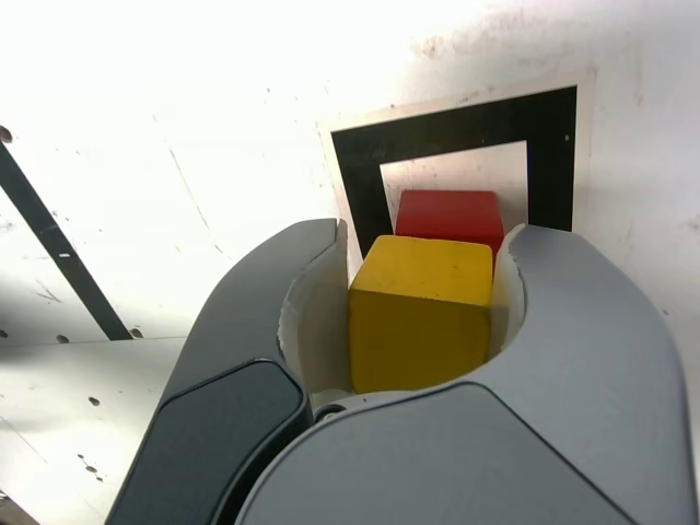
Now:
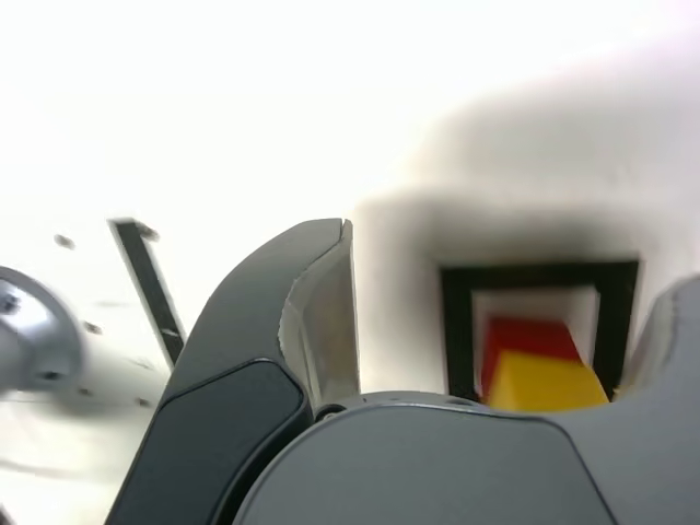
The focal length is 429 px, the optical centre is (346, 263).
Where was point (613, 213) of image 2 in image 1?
[536, 24]
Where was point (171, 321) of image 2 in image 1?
[62, 240]
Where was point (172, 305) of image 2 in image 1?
[55, 222]
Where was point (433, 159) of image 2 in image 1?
out of view
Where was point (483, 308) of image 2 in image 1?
[396, 181]
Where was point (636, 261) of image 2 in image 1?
[574, 89]
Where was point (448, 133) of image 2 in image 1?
out of view
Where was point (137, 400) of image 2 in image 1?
[58, 338]
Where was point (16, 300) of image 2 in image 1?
out of view
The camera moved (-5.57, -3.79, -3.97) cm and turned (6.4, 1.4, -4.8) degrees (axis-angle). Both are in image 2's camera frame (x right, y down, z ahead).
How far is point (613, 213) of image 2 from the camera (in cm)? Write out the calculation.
Same point in image 1: (536, 24)
Lens distortion: small
Corrected for the turn = (536, 24) rotated by (-6.4, -1.4, 4.8) degrees = (531, 100)
Shift in y = 100 - 213 = -113 px
Pixels from centre = 100 - 263 = -163 px
Depth = (focal length * move down - pixels from centre * move ahead) / shift = (429 * (-3.79) - (-163) * (-3.97)) / (-113) = (-1625.91 - 647.11) / (-113) = -2273.02 / (-113) = 20.1 cm
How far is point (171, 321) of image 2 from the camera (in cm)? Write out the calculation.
Same point in image 1: (62, 240)
Lens distortion: small
Corrected for the turn = (62, 240) rotated by (-6.4, -1.4, 4.8) degrees = (48, 263)
Shift in x = 48 - 171 = -123 px
Pixels from centre = 48 - 346 = -298 px
Depth = (focal length * move right - pixels from centre * move ahead) / shift = (429 * (-5.57) - (-298) * (-3.97)) / (-123) = (-2389.53 - 1183.06) / (-123) = -3572.59 / (-123) = 29.0 cm
